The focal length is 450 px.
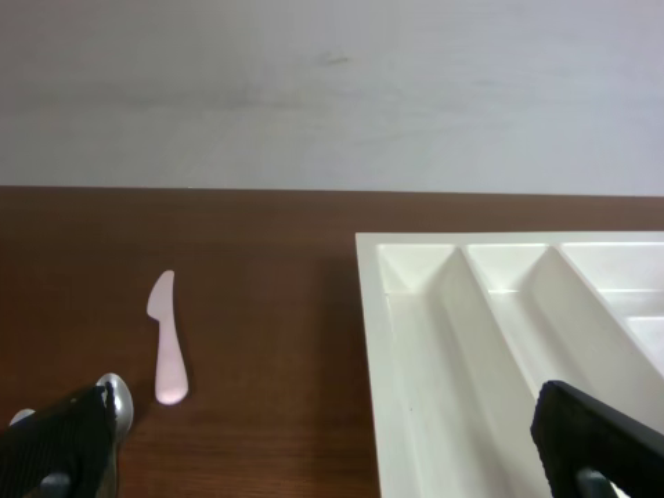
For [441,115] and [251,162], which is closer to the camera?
[441,115]

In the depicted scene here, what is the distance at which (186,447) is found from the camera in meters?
0.28

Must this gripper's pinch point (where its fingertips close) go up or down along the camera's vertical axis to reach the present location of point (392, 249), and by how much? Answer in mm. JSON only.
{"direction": "up", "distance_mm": 33}

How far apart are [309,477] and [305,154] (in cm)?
42.9

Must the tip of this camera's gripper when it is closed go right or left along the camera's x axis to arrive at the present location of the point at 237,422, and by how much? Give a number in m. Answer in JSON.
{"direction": "left", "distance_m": 0.060}

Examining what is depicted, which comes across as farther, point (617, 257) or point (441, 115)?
point (441, 115)

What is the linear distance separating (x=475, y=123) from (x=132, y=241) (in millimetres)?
439

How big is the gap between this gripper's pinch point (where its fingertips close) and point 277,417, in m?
0.22

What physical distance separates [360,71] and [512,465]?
1.478ft

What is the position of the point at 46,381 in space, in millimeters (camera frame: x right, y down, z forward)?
(-209, 97, 323)

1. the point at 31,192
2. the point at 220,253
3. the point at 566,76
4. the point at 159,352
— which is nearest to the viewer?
the point at 159,352

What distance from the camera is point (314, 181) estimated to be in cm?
61.8

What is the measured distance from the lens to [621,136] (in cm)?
56.9

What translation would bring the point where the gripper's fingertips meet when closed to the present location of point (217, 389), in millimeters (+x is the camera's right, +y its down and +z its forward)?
(-79, 66, 222)

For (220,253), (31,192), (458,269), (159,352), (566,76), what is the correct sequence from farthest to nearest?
(31,192)
(566,76)
(220,253)
(458,269)
(159,352)

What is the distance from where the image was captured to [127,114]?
584 mm

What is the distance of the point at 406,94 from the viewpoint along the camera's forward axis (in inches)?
21.96

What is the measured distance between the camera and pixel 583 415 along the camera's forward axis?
7.9 cm

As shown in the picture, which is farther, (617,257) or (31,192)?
(31,192)

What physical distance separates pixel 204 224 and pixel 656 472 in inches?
20.33

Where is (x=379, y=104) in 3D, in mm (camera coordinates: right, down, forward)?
(60, -181, 565)

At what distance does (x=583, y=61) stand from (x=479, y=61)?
122mm

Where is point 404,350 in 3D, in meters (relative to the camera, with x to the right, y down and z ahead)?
(0.058, 0.081, 0.358)

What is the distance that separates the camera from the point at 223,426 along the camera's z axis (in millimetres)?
289

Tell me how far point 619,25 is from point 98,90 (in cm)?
63.3

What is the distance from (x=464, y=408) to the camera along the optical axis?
0.31 metres

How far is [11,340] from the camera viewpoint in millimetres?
360
